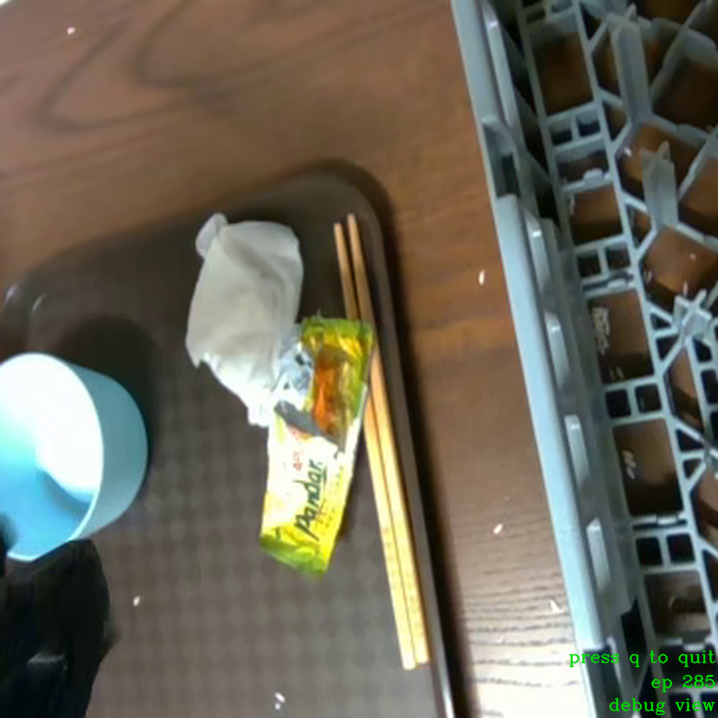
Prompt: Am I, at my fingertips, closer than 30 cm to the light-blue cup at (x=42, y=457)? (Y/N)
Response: N

